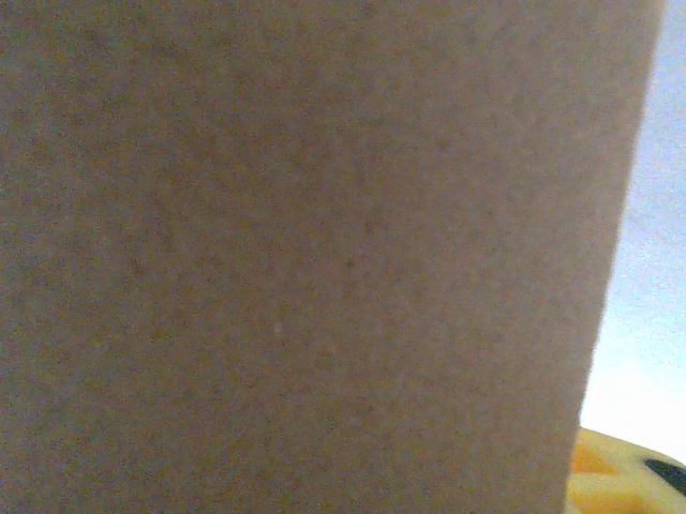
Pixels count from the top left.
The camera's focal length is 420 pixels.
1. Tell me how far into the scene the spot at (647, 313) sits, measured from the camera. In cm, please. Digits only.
21.6
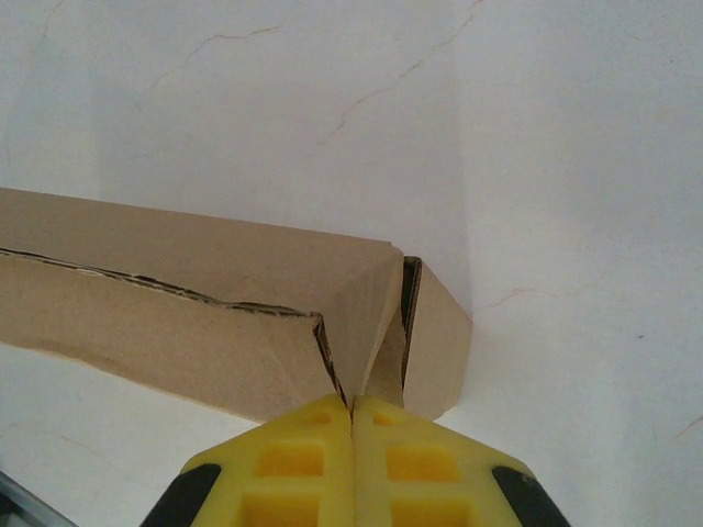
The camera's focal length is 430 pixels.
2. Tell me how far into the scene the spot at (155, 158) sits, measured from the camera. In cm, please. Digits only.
36.4
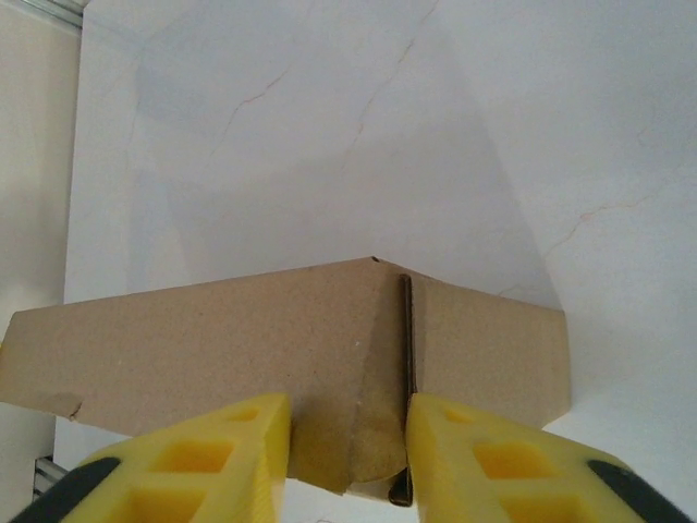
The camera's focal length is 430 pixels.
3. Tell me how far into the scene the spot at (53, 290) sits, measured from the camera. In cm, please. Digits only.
67.3
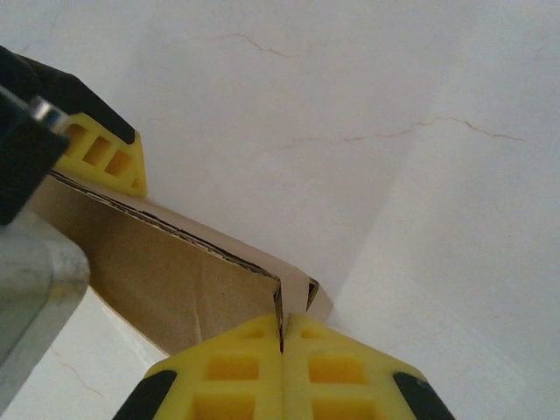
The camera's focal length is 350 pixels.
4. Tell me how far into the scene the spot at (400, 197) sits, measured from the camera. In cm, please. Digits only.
29.3
